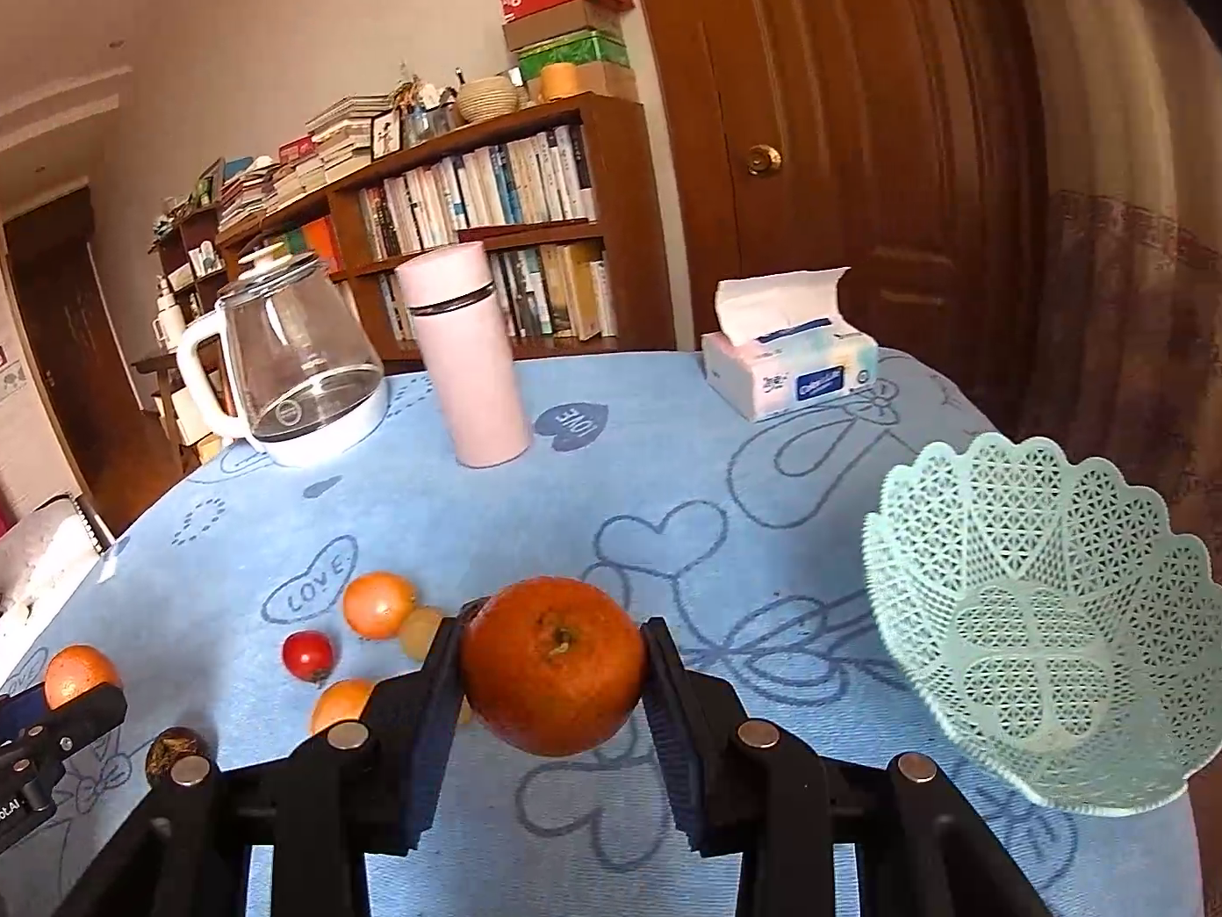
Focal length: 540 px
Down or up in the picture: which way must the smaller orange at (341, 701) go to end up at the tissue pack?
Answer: up
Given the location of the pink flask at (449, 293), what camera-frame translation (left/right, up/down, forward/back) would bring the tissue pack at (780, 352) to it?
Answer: left by 0.243 metres; up by 0.026 metres; back by 0.035 metres
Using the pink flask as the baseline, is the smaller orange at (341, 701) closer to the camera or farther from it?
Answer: closer
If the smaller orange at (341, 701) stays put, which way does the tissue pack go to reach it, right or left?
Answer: left
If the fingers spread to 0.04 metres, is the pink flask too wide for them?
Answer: yes
